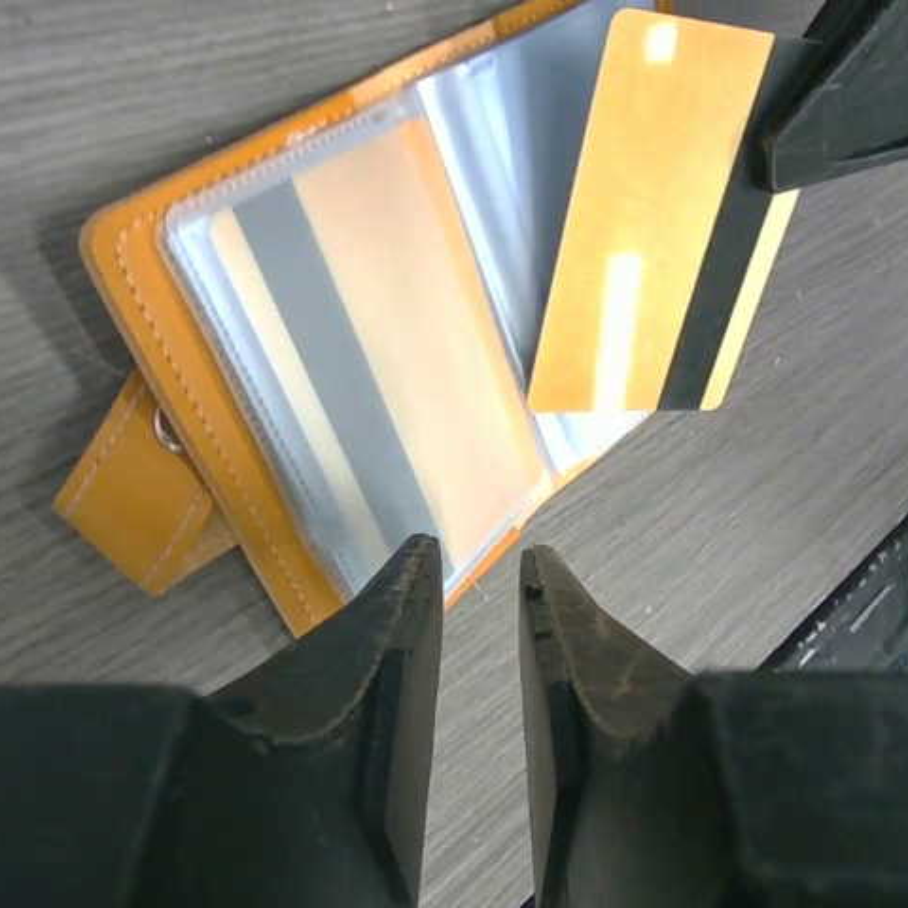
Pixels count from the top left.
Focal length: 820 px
**Is the gold credit card at x=676, y=226's pixel x-coordinate less than half the image width?**
no

**If the gold credit card at x=676, y=226 is the target, which direction of camera turn would correct the aim, left or right?**
right

